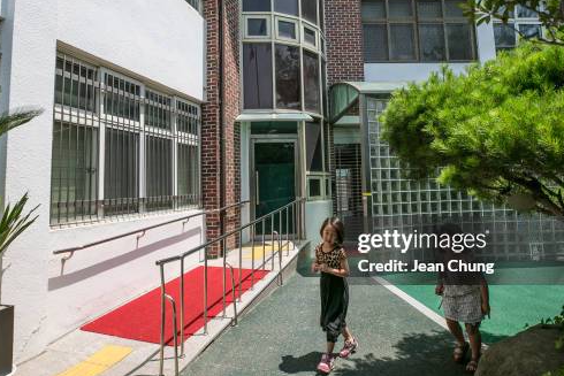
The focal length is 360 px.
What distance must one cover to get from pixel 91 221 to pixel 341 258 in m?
2.99

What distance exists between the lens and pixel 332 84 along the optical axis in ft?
31.6

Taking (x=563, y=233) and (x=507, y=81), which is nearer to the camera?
(x=507, y=81)

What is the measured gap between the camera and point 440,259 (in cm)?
353

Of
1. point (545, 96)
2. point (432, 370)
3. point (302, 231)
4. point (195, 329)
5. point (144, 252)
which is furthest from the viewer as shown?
point (302, 231)

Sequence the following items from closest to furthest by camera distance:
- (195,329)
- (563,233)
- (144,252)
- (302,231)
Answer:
1. (195,329)
2. (144,252)
3. (563,233)
4. (302,231)

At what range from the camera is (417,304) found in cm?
513

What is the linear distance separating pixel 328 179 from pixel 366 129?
2.86 m

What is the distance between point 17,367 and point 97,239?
1.43 meters

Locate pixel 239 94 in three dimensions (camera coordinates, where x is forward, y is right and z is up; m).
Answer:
(8.06, -0.95, 2.10)

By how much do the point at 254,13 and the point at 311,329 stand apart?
22.7 feet

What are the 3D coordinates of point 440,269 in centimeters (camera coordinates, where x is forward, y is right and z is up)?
(356, 153, -79)

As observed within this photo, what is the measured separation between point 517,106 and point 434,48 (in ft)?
32.2

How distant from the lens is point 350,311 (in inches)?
191

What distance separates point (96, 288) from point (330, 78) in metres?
7.85

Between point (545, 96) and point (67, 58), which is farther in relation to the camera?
point (67, 58)

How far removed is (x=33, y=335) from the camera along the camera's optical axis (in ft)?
11.2

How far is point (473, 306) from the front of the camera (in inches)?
130

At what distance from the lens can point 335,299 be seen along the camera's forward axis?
11.4ft

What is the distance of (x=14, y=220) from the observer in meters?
2.94

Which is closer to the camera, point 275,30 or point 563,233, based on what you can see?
point 563,233

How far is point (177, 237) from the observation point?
234 inches

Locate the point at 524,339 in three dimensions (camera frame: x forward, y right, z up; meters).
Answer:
(2.44, 1.59, -1.00)
